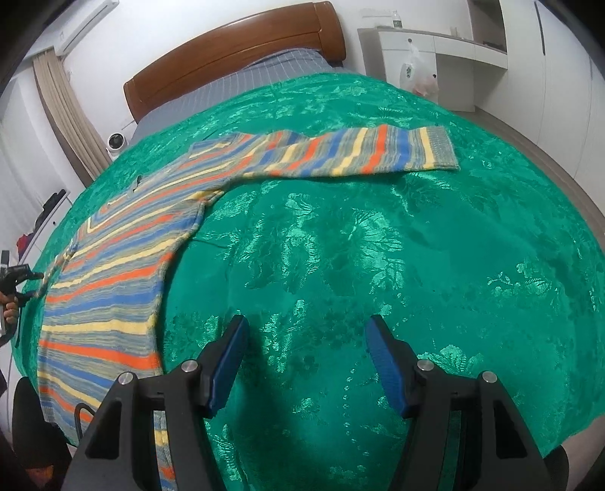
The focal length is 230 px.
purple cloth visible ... No.
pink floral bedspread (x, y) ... Not in the image.
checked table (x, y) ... Not in frame.
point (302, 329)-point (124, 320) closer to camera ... point (302, 329)
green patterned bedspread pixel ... (378, 246)
